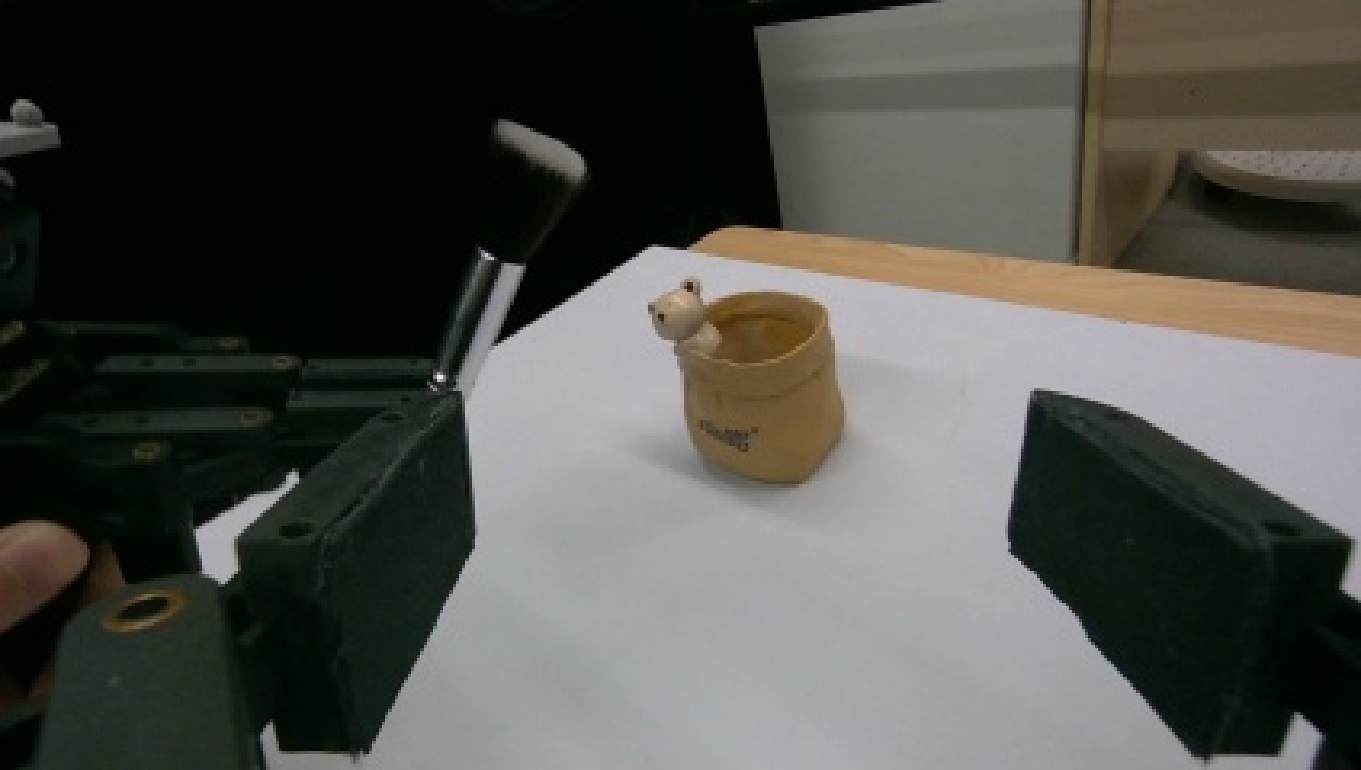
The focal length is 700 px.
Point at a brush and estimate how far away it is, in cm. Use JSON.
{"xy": [524, 194], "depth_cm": 17.1}
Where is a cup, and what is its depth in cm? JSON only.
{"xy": [765, 393], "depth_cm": 32.5}
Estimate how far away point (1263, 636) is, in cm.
6.4
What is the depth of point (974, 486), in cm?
32.7
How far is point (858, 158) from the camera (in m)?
1.584
